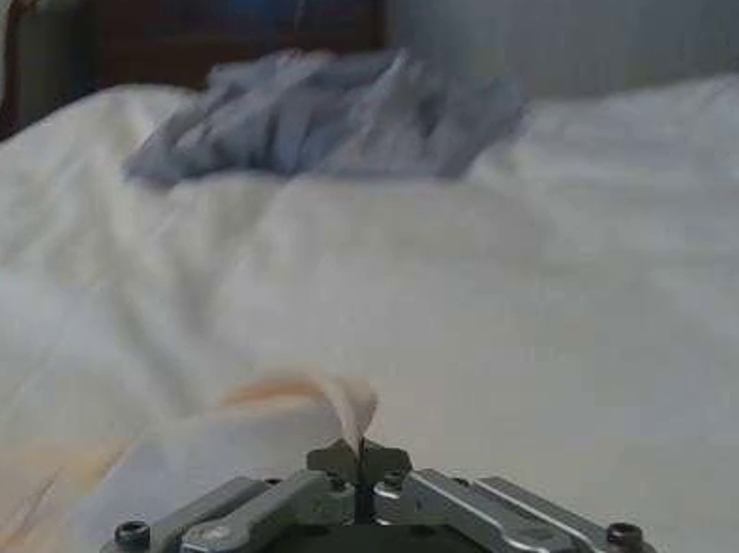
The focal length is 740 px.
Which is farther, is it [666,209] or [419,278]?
[666,209]

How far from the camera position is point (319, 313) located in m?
0.52

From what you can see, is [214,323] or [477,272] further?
[477,272]

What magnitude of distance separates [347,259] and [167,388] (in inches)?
8.54

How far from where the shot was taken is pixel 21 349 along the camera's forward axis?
46.1 centimetres

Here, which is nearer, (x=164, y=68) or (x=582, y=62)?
(x=164, y=68)

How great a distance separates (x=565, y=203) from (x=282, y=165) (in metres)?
0.34

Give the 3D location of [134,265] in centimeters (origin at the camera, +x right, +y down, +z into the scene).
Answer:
(-19.1, -0.9, 58.2)

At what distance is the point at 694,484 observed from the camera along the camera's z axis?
0.35 metres

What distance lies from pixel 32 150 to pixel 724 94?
1040mm

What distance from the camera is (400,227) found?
2.248ft

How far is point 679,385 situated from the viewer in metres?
0.42

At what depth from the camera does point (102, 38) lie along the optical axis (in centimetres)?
281.5

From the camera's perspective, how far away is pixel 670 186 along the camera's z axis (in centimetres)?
79.3

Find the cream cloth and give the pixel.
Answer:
(308, 392)

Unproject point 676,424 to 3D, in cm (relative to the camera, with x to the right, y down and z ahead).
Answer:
(15.8, 7.7, 39.0)

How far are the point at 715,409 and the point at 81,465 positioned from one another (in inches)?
12.70

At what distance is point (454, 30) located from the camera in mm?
3257
